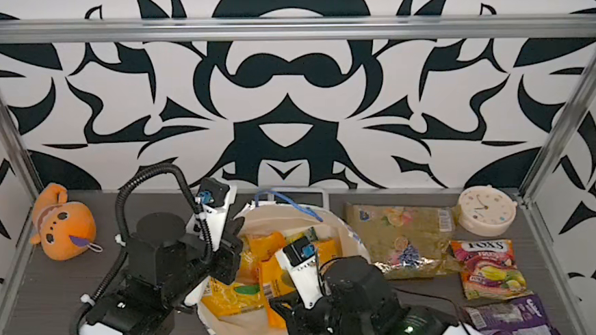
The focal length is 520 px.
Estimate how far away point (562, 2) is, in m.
0.938
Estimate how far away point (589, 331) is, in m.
1.062
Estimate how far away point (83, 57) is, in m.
1.013
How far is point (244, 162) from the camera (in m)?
1.220
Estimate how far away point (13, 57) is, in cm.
101.0
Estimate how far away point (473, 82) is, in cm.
106.4
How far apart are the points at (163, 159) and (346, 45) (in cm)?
48.5
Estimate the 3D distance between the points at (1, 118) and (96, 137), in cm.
19.5
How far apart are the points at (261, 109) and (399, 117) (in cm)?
30.6
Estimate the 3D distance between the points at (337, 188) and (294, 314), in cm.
61.8
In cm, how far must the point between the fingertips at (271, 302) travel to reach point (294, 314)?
11.3
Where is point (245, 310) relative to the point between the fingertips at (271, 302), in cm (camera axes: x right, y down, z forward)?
-4.7, 3.7, 20.1
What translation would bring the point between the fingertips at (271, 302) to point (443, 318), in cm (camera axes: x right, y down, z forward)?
19.3, -0.5, -21.0
